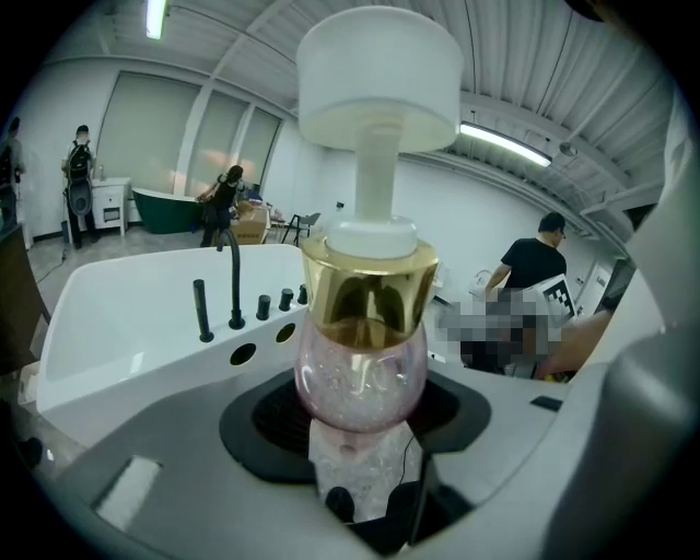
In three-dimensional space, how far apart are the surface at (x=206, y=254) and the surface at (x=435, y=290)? 301.3 centimeters.
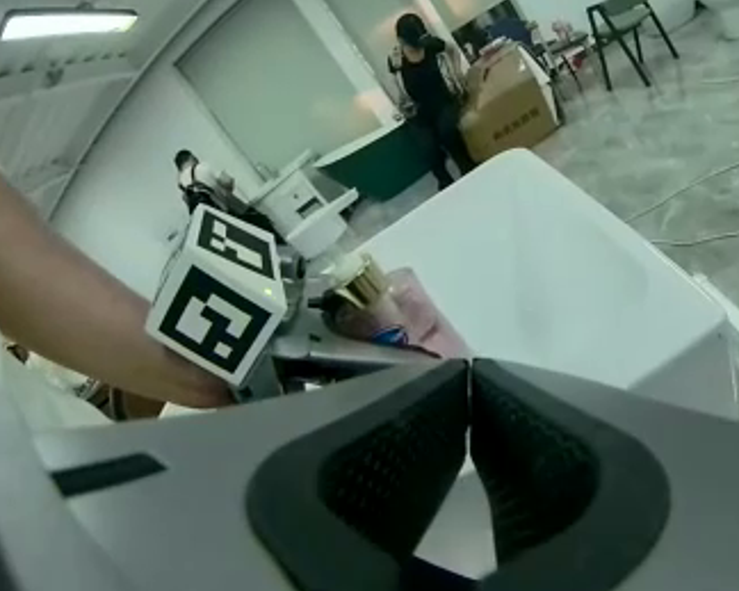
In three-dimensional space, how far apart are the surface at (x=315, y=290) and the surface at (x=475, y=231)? 73.7 centimeters.
